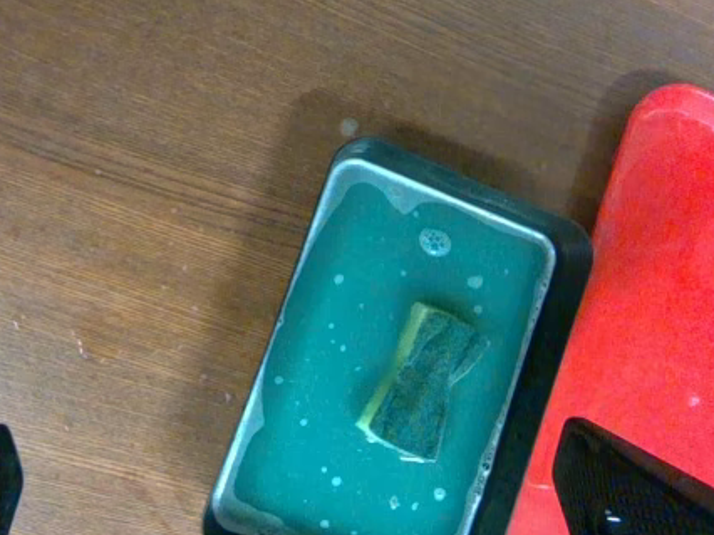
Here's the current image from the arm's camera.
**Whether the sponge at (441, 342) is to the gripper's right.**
Yes.

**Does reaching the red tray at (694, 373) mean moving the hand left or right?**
The answer is right.

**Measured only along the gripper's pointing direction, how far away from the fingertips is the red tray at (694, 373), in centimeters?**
The red tray at (694, 373) is 25.9 cm ahead.

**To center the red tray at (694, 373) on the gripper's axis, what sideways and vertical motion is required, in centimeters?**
It's 30.5 cm right and 18.5 cm down.

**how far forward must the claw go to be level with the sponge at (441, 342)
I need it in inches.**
Around 9.1 in forward.

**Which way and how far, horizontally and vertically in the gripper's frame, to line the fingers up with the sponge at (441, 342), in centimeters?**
It's 10.0 cm right and 13.8 cm down.

